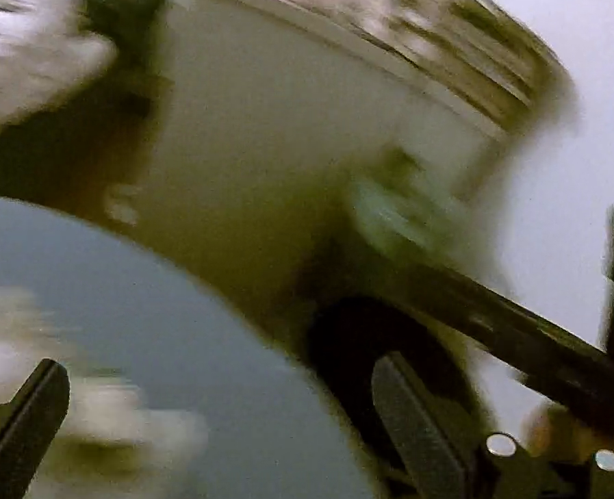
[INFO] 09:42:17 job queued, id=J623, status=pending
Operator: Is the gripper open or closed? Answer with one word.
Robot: Open
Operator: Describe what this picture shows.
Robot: A blurry, tilted indoor view shows a grey round tabletop with something pale on it, dark gripper fingers at the bottom, and a dark round shape and a greenish object beyond the table.
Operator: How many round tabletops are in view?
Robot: Just one
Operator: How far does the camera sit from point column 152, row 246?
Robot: 0.764 meters
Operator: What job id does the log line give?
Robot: J623
